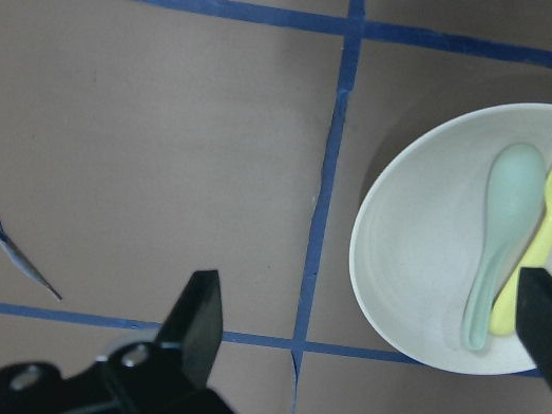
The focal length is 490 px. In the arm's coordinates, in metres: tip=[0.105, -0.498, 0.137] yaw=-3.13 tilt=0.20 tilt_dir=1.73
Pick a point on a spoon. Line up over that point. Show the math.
Spoon: pixel (503, 225)
Spot straight below the gripper: (347, 122)
Offset right in the image ≈ 0.099 m
Offset up in the image ≈ -0.070 m
Image right, in the arm's axes = (cos(yaw), sin(yaw)) = (cos(-3.13), sin(-3.13)) = (-1.000, -0.012)
Image up, in the arm's axes = (-sin(yaw), cos(yaw)) = (0.012, -1.000)
Move = offset right * image right + offset up * image up = 0.099 * (-1.000, -0.012) + (-0.070) * (0.012, -1.000) = (-0.100, 0.069) m
New position = tip + move = (0.105, -0.498) + (-0.100, 0.069) = (0.005, -0.429) m
Distance to move = sqrt((-0.100)^2 + 0.069^2) = 0.121 m
Lined up to begin with (within 0.02 m)? 0.121 >= 0.02, so no
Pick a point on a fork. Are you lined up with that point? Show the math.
Fork: pixel (546, 225)
Spot straight below the gripper: (347, 122)
Offset right in the image ≈ 0.125 m
Offset up in the image ≈ -0.069 m
Image right, in the arm's axes = (cos(yaw), sin(yaw)) = (cos(-3.13), sin(-3.13)) = (-1.000, -0.012)
Image up, in the arm's axes = (-sin(yaw), cos(yaw)) = (0.012, -1.000)
Move = offset right * image right + offset up * image up = 0.125 * (-1.000, -0.012) + (-0.069) * (0.012, -1.000) = (-0.126, 0.068) m
New position = tip + move = (0.105, -0.498) + (-0.126, 0.068) = (-0.021, -0.430) m
Distance to move = sqrt((-0.126)^2 + 0.068^2) = 0.143 m
Lined up (within 0.02 m)? 0.143 >= 0.02, so no
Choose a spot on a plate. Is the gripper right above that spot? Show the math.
Plate: pixel (419, 257)
Spot straight below the gripper: (347, 122)
Offset right in the image ≈ 0.048 m
Offset up in the image ≈ -0.100 m
Image right, in the arm's axes = (cos(yaw), sin(yaw)) = (cos(-3.13), sin(-3.13)) = (-1.000, -0.012)
Image up, in the arm's axes = (-sin(yaw), cos(yaw)) = (0.012, -1.000)
Move = offset right * image right + offset up * image up = 0.048 * (-1.000, -0.012) + (-0.100) * (0.012, -1.000) = (-0.049, 0.099) m
New position = tip + move = (0.105, -0.498) + (-0.049, 0.099) = (0.056, -0.399) m
Distance to move = sqrt((-0.049)^2 + 0.099^2) = 0.110 m
Lined up (within 0.02 m)? 0.110 >= 0.02, so no
